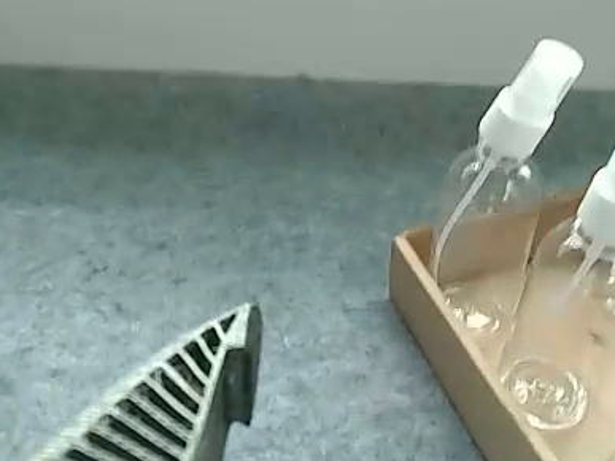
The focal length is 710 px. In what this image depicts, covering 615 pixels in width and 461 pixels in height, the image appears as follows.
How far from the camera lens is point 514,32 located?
1.638 ft

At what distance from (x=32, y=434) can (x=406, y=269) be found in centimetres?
17.3

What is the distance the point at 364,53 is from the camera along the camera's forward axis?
51.6cm

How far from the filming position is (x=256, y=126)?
478mm

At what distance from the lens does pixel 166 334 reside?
34.3cm

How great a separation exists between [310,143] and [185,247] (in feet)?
0.399

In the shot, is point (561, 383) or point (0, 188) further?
point (0, 188)

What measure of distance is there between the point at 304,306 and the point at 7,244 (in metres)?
0.165

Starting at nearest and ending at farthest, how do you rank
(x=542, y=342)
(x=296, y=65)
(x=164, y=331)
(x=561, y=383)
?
(x=542, y=342) < (x=561, y=383) < (x=164, y=331) < (x=296, y=65)

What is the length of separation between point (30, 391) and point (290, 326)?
4.63 inches

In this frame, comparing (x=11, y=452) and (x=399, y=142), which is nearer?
(x=11, y=452)

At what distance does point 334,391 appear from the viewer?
1.050 feet

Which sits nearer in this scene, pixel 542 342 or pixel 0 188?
pixel 542 342

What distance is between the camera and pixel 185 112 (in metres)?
0.488

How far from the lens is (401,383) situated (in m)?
0.324

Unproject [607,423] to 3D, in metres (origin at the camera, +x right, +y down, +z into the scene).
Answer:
(0.128, 0.082, 0.309)

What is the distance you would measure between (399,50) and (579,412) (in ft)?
0.964

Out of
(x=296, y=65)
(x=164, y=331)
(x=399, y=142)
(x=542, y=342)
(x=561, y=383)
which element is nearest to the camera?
(x=542, y=342)

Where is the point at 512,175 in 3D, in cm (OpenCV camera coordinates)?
(8.2, -2.2, 28.3)

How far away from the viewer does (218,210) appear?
412mm

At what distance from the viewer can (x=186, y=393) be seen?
0.107 meters

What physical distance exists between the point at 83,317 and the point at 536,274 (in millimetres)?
212

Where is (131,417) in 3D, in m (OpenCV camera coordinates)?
(-0.024, 0.025, 0.100)
